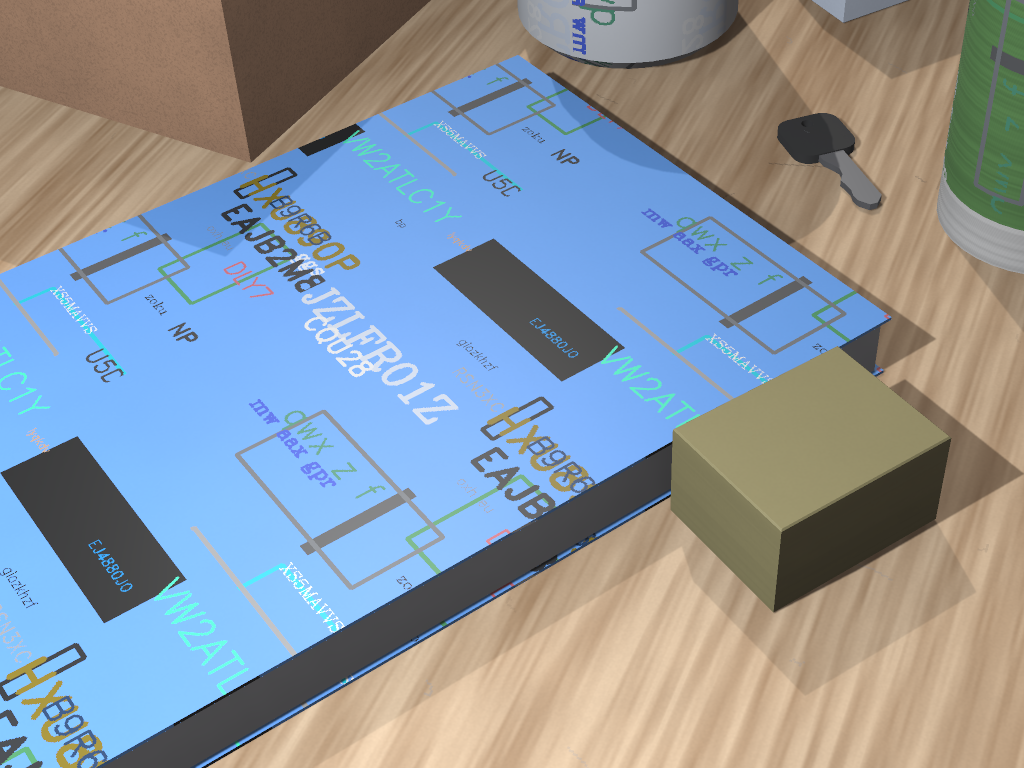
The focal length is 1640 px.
From the viewpoint of this photo, the block @ [807, 476] is 0.377 m away.
The camera is separated from the key @ [829, 151] by 0.514 m.
Point [521, 496] has a depth from the camera of 0.389 m.
Between point [950, 85] and point [463, 452], the lens is nearest to point [463, 452].
